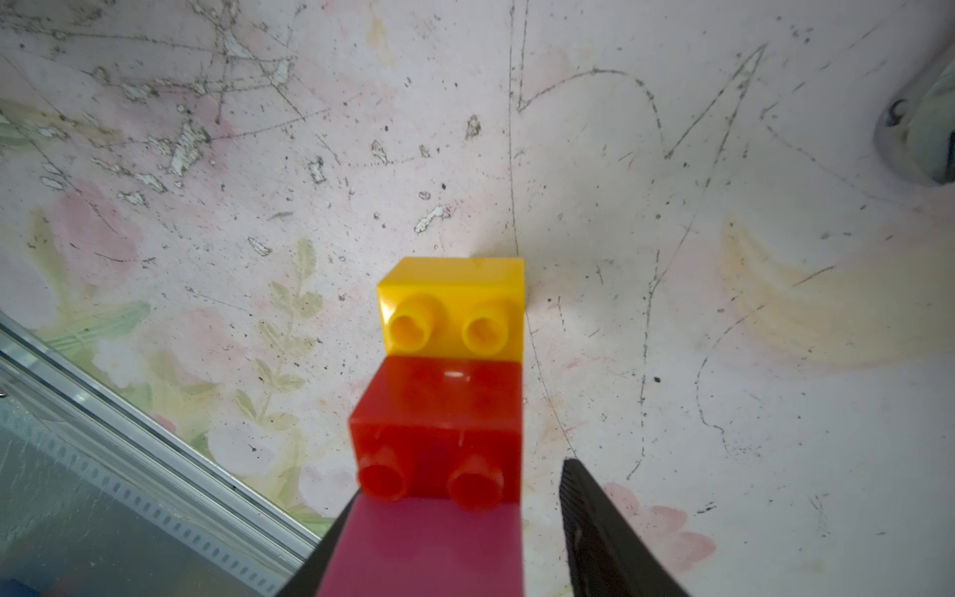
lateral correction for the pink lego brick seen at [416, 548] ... left
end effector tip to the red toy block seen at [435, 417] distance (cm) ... 4.5
